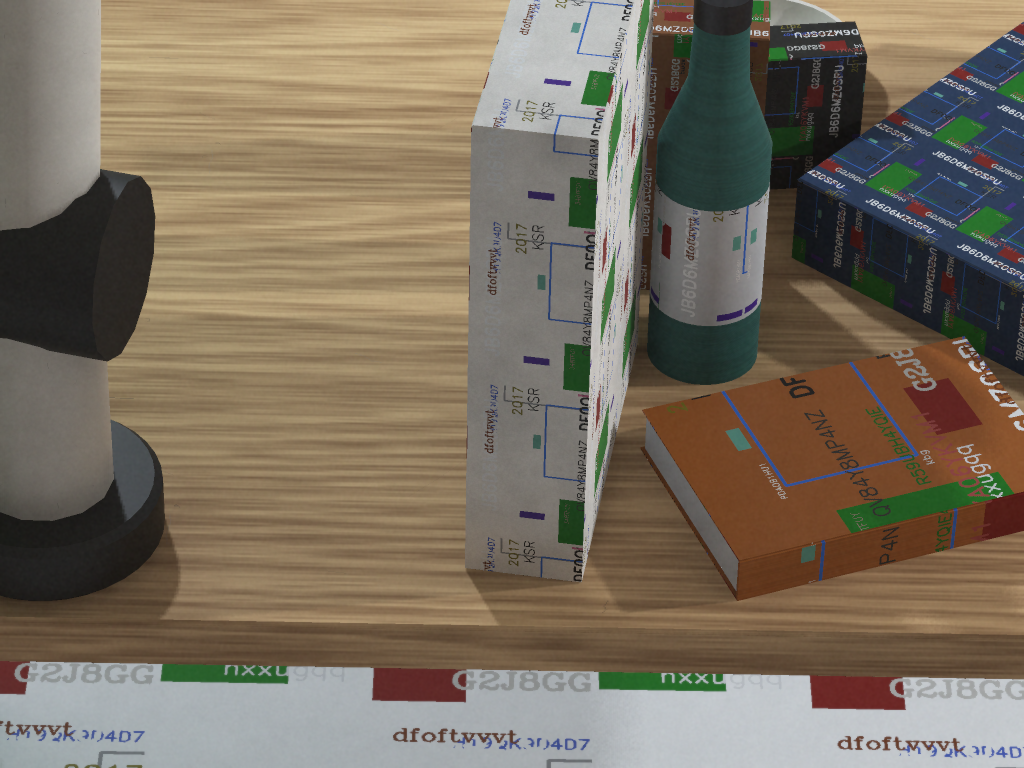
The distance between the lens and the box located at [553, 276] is 1.9 m.
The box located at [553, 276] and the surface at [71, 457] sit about 0.3 m from each other.
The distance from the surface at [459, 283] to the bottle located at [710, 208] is 0.2 m.
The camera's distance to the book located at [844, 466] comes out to 2.0 m.
